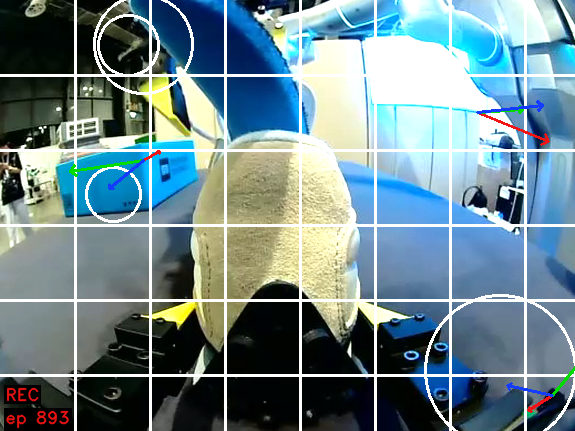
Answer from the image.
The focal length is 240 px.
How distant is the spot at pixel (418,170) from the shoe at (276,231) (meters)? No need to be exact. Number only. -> 2.65
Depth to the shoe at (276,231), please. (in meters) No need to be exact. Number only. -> 0.07
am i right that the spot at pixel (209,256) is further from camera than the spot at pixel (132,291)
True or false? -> False
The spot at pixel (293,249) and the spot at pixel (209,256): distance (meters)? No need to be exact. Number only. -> 0.03
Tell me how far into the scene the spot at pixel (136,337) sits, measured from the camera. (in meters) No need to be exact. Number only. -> 0.06
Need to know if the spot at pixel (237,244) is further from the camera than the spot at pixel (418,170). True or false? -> False
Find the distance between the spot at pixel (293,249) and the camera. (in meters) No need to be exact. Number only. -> 0.07
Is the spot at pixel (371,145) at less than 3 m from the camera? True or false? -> True
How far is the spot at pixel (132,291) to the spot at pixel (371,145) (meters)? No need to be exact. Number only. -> 2.31
